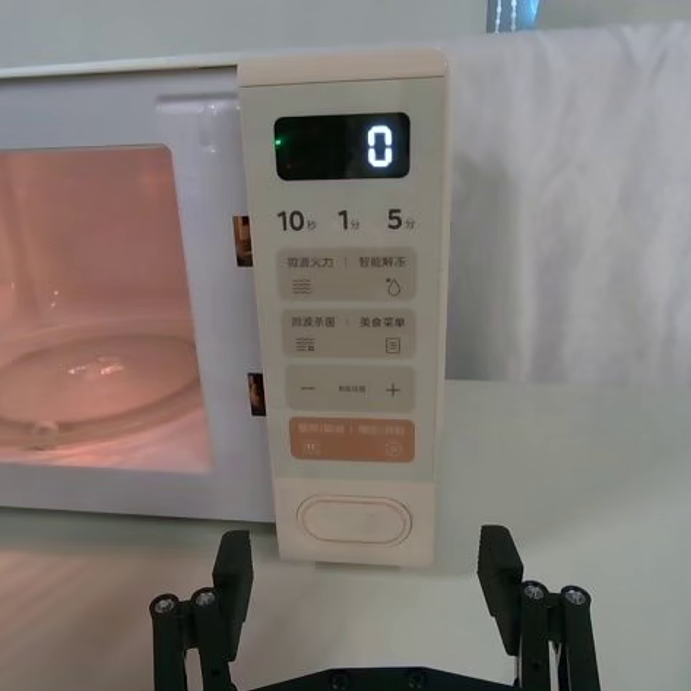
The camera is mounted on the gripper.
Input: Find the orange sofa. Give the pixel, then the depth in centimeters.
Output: I can't answer that: there isn't an orange sofa in the photo.
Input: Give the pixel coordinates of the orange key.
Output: (351,438)
